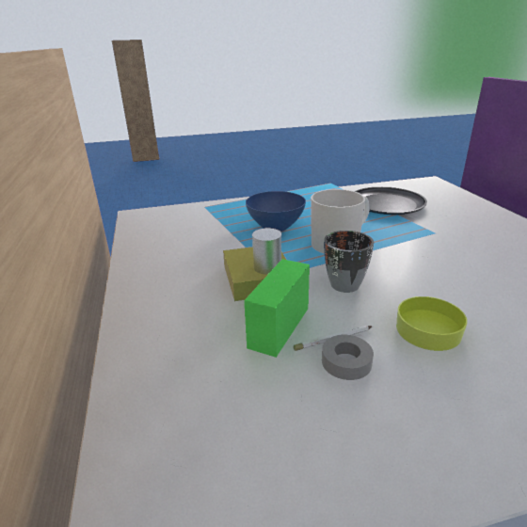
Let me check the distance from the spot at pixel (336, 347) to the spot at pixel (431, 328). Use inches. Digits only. 6
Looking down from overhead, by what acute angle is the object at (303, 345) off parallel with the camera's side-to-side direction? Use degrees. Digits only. 21
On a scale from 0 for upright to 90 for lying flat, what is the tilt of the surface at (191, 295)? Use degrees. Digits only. 90
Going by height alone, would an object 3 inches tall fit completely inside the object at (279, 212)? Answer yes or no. No
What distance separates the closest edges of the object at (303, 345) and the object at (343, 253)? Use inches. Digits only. 3
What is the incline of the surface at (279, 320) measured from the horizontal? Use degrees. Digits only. 90
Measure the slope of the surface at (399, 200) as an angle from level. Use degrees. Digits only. 1
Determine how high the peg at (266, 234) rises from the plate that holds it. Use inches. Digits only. 2
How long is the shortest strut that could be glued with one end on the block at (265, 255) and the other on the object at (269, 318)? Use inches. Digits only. 1
